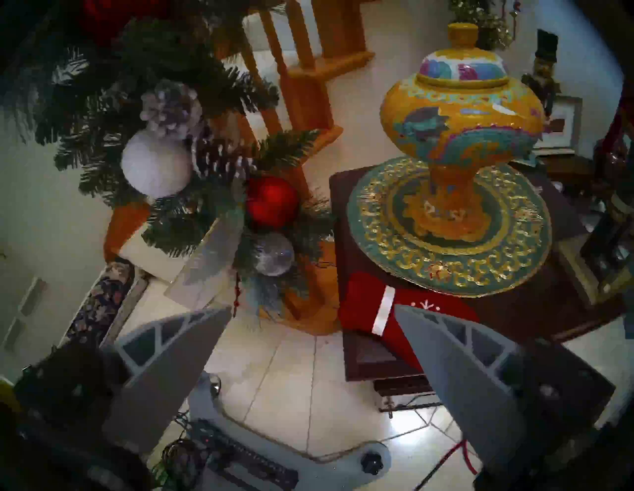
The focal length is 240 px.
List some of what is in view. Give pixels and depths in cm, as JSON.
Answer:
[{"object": "ornament", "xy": [367, 308], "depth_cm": 22.1}, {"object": "dark wooden stand", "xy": [531, 308], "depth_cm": 20.0}]

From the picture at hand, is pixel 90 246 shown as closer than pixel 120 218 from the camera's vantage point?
Yes

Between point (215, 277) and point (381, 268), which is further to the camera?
point (215, 277)

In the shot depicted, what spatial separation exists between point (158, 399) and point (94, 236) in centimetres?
171.7

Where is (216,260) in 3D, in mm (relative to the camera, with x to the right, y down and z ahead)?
(-126, 23, 311)

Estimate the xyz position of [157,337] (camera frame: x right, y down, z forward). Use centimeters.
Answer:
(-5.0, 3.0, 7.1)

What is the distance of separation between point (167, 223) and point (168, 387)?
294 mm

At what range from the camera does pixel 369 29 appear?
639 mm

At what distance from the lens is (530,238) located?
0.24 metres

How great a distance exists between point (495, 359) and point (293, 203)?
0.942ft

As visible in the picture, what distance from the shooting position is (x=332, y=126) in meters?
0.79

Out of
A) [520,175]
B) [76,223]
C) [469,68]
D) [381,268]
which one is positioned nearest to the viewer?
[469,68]

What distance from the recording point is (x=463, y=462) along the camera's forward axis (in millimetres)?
550

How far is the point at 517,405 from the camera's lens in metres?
0.04

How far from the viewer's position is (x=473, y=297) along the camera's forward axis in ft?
0.73

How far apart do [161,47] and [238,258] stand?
0.26 metres

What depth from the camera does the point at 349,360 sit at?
223 mm

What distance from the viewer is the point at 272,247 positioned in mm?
418
